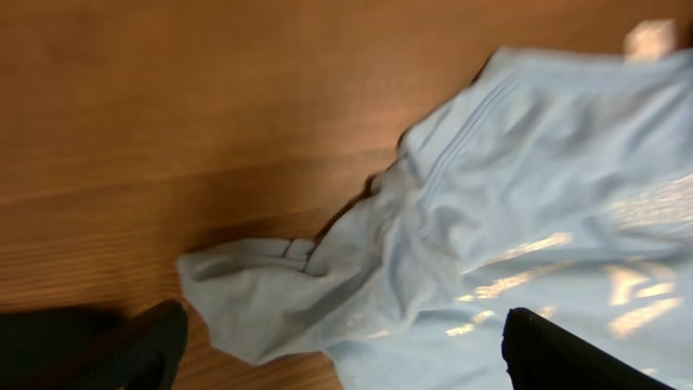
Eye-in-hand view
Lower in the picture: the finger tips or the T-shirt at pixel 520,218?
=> The finger tips are lower in the picture.
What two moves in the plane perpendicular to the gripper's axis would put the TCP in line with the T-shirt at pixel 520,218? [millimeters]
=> Move 130 mm to the right and 59 mm down.
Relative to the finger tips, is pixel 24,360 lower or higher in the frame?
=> In the frame, pixel 24,360 appears lower than the finger tips.
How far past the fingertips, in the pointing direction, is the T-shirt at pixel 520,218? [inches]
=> Roughly 6.3 in.
